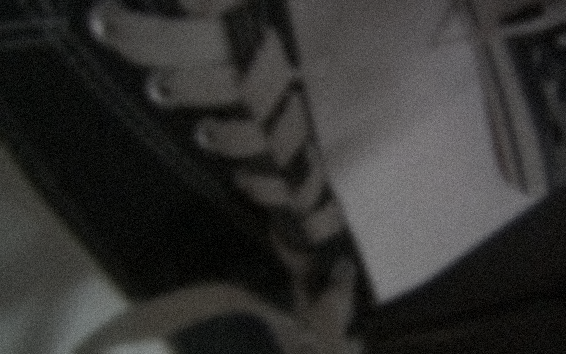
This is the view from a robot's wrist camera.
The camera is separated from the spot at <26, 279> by 123 mm.
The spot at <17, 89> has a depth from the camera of 95 mm.
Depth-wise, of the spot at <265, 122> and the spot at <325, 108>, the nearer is the spot at <265, 122>.
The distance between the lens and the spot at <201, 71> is 101 mm.
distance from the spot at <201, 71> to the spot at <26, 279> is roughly 78 mm
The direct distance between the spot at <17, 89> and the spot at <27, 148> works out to 12 mm.
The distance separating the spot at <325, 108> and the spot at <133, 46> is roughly 91 mm.
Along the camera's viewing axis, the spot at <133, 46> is 96 mm out.
